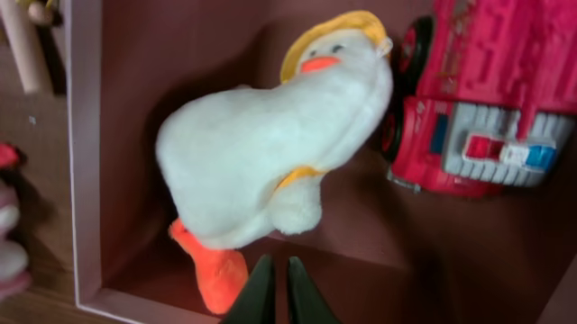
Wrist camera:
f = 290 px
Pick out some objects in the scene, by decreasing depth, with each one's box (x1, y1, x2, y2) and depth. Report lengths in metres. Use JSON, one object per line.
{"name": "wooden stick", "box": [0, 0, 53, 94], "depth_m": 0.179}
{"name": "white plush duck", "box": [156, 12, 393, 250], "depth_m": 0.119}
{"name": "red toy fire truck", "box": [382, 0, 577, 196], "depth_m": 0.101}

